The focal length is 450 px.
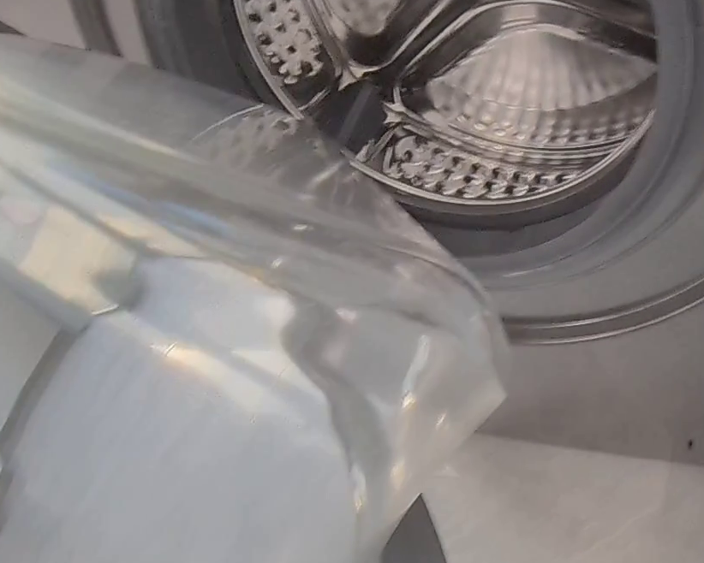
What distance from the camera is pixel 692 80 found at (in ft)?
0.499

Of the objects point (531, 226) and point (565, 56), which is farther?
point (565, 56)

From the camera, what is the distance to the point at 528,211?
0.322 meters

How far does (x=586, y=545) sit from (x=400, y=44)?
615 mm

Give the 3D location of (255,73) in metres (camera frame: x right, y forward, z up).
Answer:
(-0.074, 0.341, 0.158)

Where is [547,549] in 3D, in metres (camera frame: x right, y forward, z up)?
(0.216, 0.405, -0.295)

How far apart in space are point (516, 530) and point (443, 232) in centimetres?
36.1

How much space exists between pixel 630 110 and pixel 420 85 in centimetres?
24.6

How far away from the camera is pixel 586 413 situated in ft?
1.262

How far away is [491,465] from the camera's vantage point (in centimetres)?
53.1

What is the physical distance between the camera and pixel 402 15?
1.636 feet

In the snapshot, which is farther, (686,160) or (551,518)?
(551,518)

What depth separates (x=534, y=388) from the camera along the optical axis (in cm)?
39.8

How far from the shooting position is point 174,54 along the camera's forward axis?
28.5 centimetres

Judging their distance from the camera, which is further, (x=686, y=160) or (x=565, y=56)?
(x=565, y=56)

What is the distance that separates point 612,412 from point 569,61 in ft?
1.200

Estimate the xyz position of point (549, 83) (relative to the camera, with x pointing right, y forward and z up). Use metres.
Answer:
(0.202, 0.459, 0.227)

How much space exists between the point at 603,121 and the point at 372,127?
270mm

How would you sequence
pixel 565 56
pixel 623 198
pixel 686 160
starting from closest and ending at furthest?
pixel 686 160
pixel 623 198
pixel 565 56

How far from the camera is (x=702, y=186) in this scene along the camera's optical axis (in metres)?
0.183

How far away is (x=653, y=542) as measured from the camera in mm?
337

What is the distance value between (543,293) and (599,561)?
31.5 cm

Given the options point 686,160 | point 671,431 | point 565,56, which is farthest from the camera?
point 565,56
